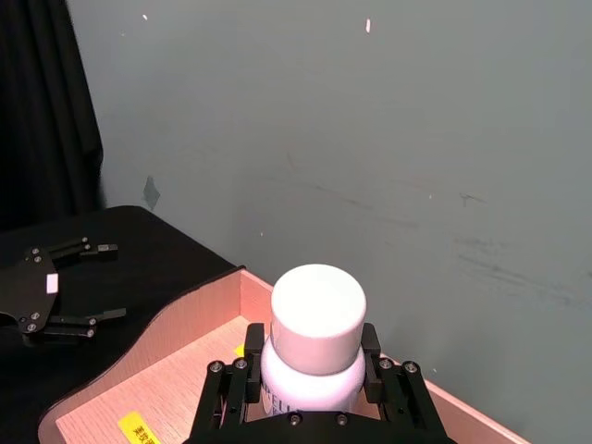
Query: Set the gripper width for the white cap located at column 317, row 301: how wide is it (centimetres)? Leave out the unit.
Result: 3.0
Query: what depth is the white cap located at column 317, row 301 at
(Unit: centimetres) Leave out the unit.
Result: 12.6
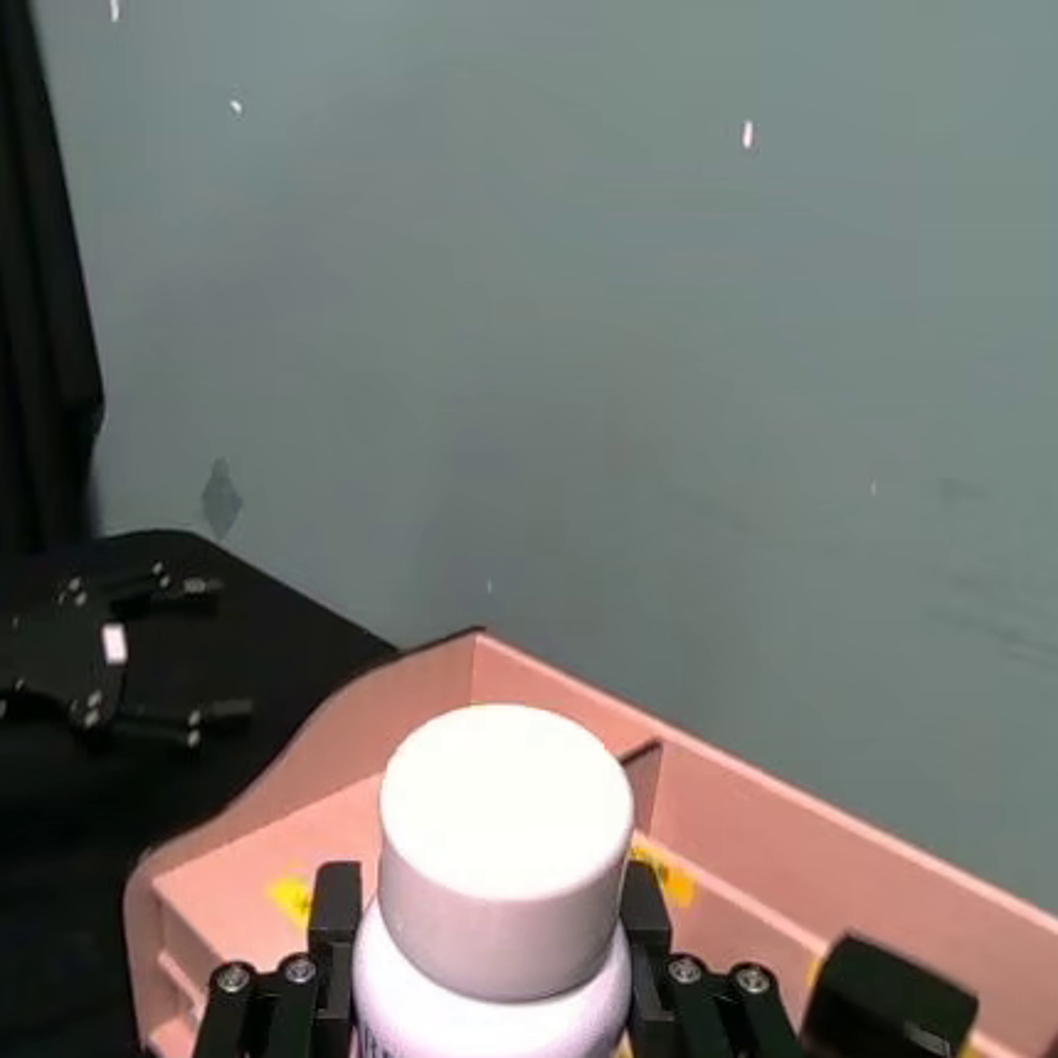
Query: what depth is the white cap located at column 504, row 800 at
(Unit: centimetres) Leave out the unit.
Result: 12.7
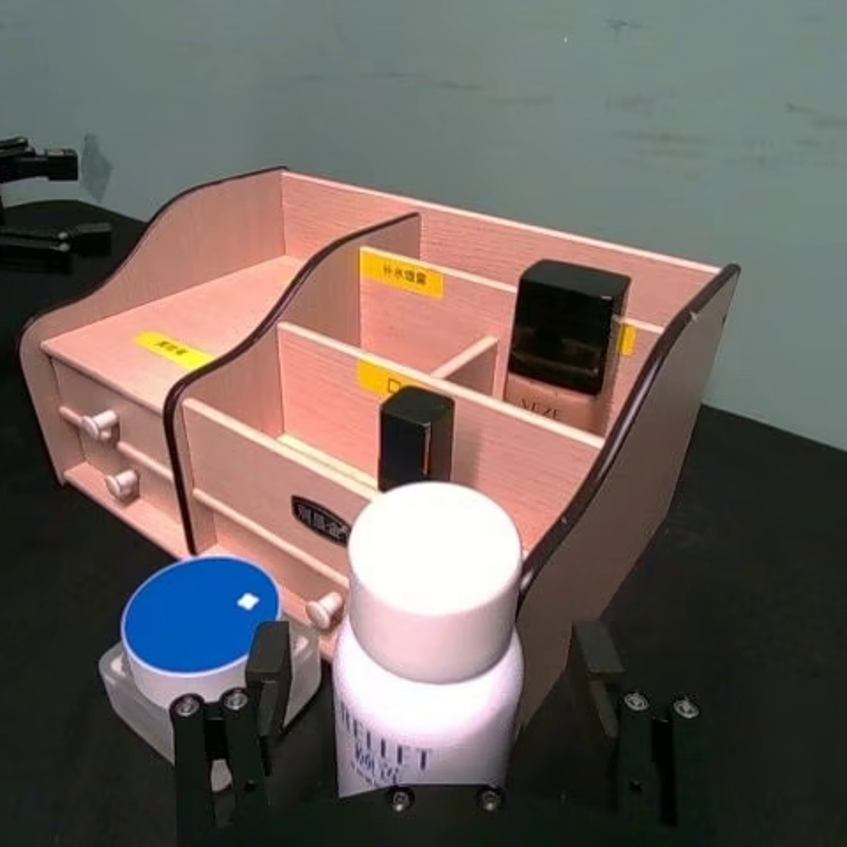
Query: what depth is the white cap at
(Unit: centimetres) Leave out the unit.
Result: 13.7
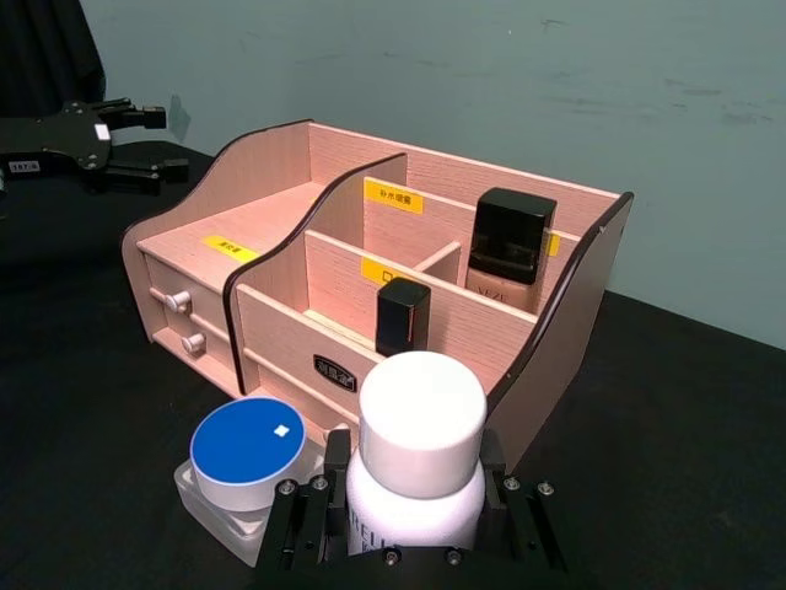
Query: what depth is the white cap located at column 421, row 400 at
(Unit: centimetres) Leave out the unit.
Result: 12.5
